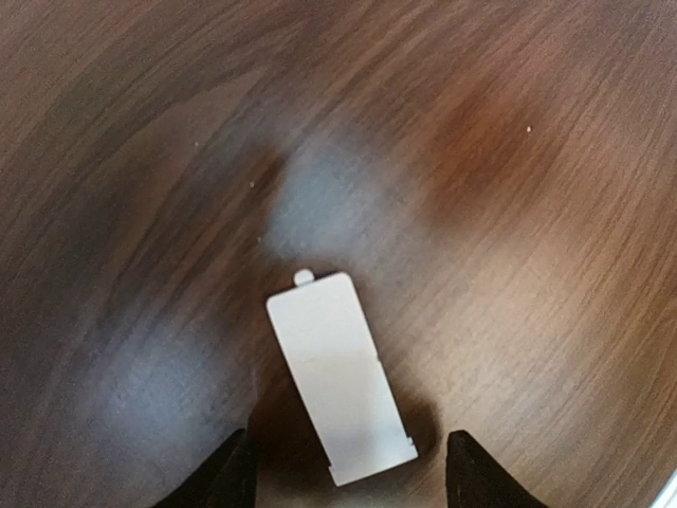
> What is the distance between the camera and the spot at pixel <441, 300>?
around 4.0 in
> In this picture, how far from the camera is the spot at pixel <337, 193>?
around 3.9 in
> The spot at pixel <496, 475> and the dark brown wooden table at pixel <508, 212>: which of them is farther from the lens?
the dark brown wooden table at pixel <508, 212>
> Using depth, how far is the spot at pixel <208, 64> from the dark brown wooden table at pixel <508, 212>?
around 4.2 in
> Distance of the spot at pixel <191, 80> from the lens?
around 3.8 in
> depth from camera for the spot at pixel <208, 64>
around 3.8 in
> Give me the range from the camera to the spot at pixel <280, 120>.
around 3.9 in
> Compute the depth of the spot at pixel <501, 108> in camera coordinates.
around 4.1 in
